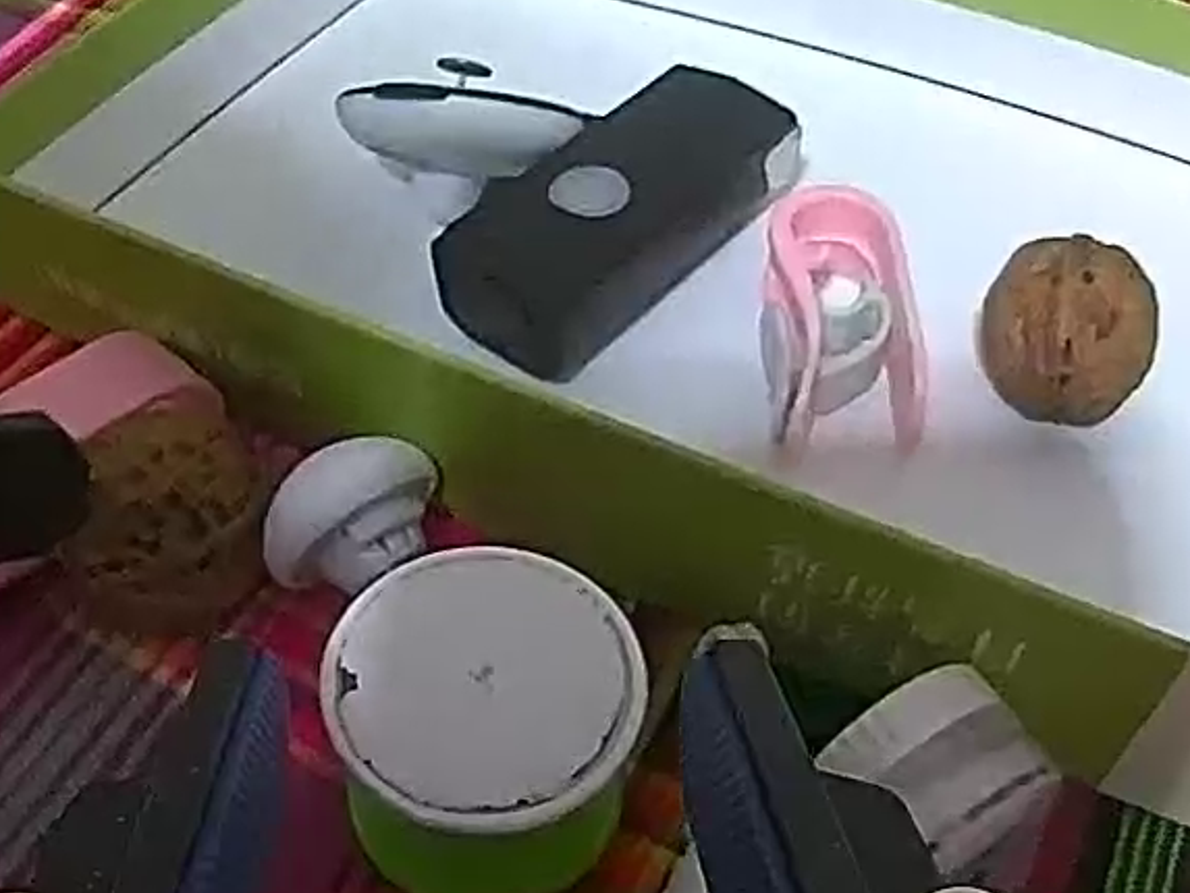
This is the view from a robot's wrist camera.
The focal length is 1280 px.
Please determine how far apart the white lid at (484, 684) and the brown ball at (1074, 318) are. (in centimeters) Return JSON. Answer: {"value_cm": 10.8}
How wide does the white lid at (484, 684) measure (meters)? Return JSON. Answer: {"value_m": 0.034}
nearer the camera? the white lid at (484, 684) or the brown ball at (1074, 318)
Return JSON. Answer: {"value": "white lid"}
